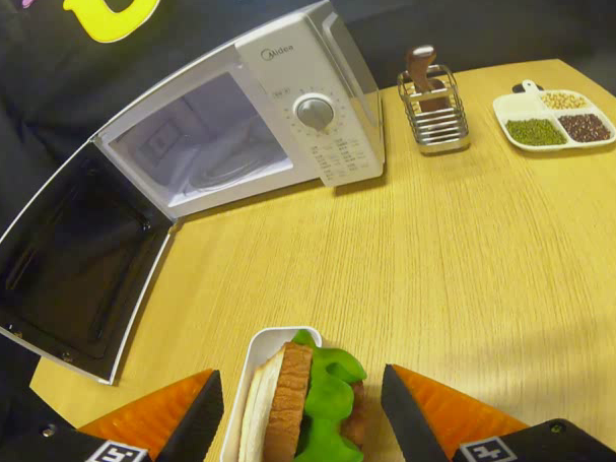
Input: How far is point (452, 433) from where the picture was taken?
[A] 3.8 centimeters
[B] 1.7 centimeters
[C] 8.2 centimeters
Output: [C]
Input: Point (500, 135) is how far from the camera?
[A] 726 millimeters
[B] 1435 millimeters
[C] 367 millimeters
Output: [C]
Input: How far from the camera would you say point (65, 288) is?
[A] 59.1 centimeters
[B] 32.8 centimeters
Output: [B]
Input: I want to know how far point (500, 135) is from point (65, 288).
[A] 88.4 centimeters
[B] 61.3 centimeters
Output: [B]
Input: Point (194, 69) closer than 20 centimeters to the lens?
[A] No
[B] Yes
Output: [A]
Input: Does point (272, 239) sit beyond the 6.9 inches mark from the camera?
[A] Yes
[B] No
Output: [A]
